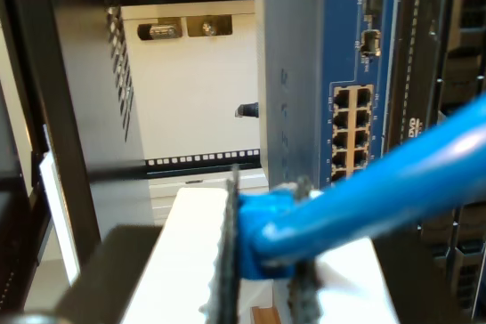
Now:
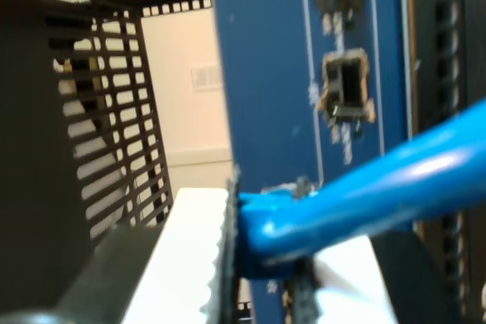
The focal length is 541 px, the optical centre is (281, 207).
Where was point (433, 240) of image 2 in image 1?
[396, 102]
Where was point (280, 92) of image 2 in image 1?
[344, 42]
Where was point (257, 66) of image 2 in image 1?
[336, 31]
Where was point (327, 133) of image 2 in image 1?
[359, 60]
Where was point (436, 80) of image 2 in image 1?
[404, 42]
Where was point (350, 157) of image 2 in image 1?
[367, 69]
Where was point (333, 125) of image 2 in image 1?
[362, 56]
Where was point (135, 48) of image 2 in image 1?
out of view
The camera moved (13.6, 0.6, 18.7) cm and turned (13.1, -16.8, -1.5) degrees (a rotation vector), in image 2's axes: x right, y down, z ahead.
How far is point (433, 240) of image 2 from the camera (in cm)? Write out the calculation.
In image 1: (396, 102)
Lens distortion: small
With the camera's turn undone = (396, 102) rotated by (-13.1, 16.8, 1.5) degrees = (576, 229)
Disparity in x = 576 - 433 = 143 px
Pixels from centre = 576 - 281 = 295 px
Depth = (focal length * move right - pixels from centre * move ahead) / disparity = (541 * 13.6 - 295 * 18.7) / 143 = (7357.6 - 5516.5) / 143 = 1841.1 / 143 = 12.9 cm
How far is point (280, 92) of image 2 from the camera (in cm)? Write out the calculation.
In image 1: (344, 42)
Lens distortion: small
With the camera's turn undone = (344, 42) rotated by (-13.1, 16.8, 1.5) degrees = (512, 167)
Disparity in x = 512 - 280 = 232 px
Pixels from centre = 512 - 281 = 231 px
Depth = (focal length * move right - pixels from centre * move ahead) / disparity = (541 * 13.6 - 231 * 18.7) / 232 = (7357.6 - 4319.7) / 232 = 3037.9 / 232 = 13.1 cm
